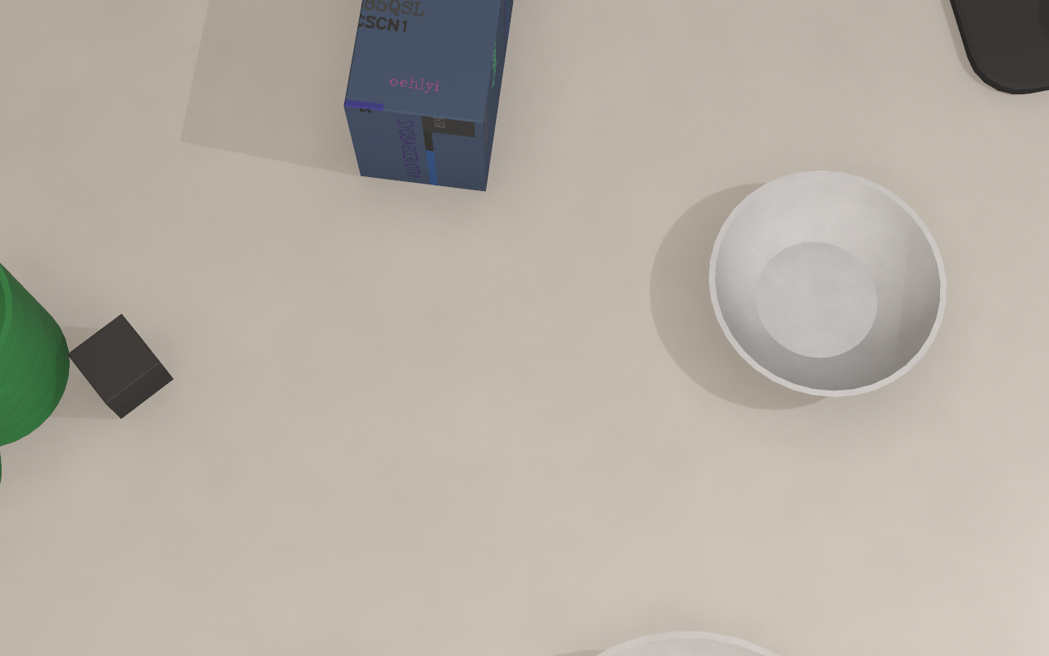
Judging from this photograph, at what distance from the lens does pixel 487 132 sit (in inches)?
29.92

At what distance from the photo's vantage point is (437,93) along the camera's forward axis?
72.7 cm

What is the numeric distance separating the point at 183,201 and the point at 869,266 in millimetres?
350

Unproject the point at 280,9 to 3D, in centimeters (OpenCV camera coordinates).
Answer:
(-13.0, -16.9, 83.5)

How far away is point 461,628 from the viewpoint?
2.441ft

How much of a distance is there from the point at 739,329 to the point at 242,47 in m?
0.30

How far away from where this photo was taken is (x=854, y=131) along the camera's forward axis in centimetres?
81.8

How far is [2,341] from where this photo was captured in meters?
0.69

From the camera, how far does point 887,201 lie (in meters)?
0.78

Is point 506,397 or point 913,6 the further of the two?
point 913,6

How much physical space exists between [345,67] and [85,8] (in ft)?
0.47

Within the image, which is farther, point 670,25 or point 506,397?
point 670,25

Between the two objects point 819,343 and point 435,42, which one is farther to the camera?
point 819,343

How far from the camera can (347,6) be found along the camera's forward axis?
0.84 metres

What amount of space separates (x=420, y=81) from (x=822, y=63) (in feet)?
0.76

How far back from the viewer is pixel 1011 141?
0.82 m

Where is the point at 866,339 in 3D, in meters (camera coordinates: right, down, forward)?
(0.170, 0.006, 0.781)
